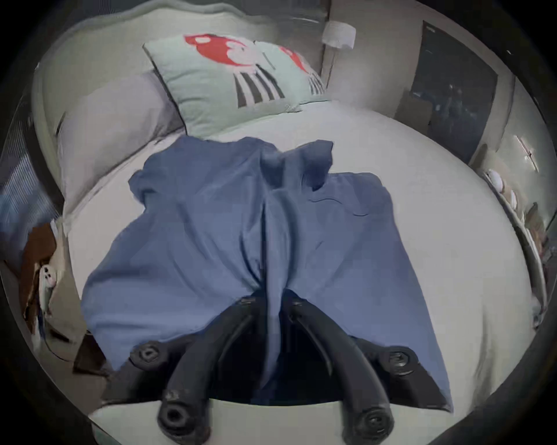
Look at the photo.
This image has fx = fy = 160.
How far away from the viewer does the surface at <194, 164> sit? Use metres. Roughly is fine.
around 0.20 meters
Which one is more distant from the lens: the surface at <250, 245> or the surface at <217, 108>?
the surface at <217, 108>
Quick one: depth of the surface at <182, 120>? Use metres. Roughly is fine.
around 0.27 meters
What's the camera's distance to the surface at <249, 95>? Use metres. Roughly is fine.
around 0.32 meters
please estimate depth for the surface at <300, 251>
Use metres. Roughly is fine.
around 0.14 meters
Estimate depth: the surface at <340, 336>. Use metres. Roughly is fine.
around 0.06 meters
